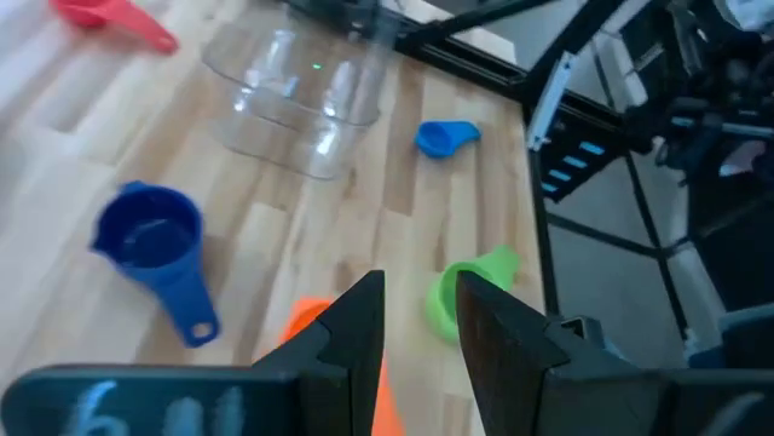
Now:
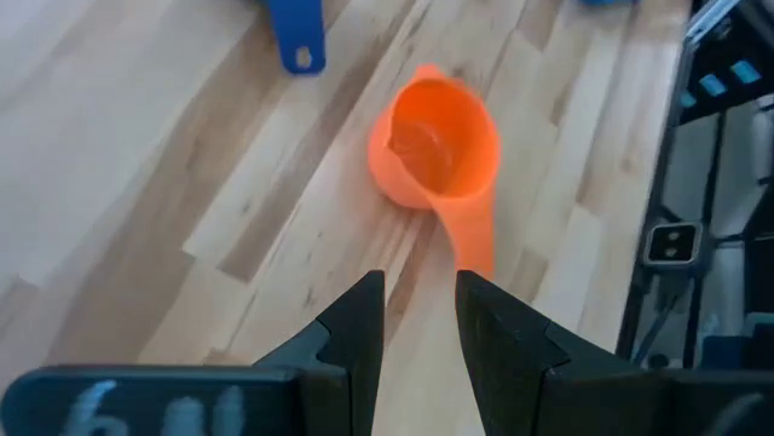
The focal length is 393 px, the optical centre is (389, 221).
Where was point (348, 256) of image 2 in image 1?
out of view
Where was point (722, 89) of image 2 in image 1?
[582, 163]
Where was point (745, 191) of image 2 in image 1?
[672, 197]
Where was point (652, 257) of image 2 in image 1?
hidden
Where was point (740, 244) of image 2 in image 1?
[690, 244]
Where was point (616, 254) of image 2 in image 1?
hidden
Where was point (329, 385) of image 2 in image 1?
on the gripper
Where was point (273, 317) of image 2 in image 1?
out of view
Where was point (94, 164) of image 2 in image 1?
out of view
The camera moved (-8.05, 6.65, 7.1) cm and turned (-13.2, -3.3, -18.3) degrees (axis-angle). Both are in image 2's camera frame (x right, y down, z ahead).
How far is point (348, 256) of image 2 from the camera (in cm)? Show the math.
Same point in image 1: out of view, so can't triangulate
Estimated depth ≈ 27.1 cm
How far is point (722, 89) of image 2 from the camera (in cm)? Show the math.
Same point in image 1: (582, 163)
Lens distortion: small
With the camera's turn undone = (582, 163) rotated by (13.2, 3.3, 18.3) degrees = (644, 138)
Shift in x = 644 - 722 = -78 px
Pixels from centre = 644 - 389 = 255 px
Depth = (focal length * move right - pixels from centre * move ahead) / shift = (393 * (-8.05) - 255 * 7.1) / (-78) = (-3163.65 - 1810.5) / (-78) = -4974.15 / (-78) = 63.8 cm
